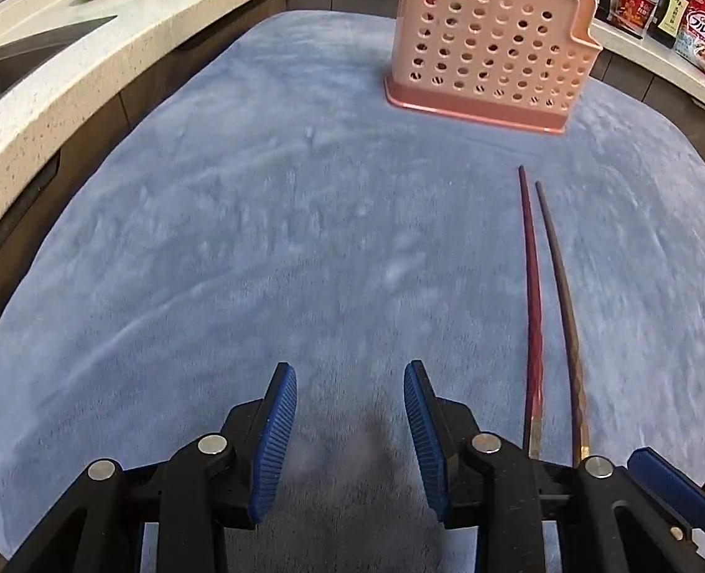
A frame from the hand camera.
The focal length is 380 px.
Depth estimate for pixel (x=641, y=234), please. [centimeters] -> Approximately 25.5 cm
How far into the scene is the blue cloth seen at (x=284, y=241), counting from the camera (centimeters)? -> Approximately 21.6 cm
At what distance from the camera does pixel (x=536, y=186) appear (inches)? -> Approximately 10.6 in
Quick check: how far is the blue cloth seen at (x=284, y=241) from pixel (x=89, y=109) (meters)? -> Approximately 0.232 m
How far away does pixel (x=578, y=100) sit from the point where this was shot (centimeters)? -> Approximately 38.3 cm
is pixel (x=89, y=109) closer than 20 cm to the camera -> No
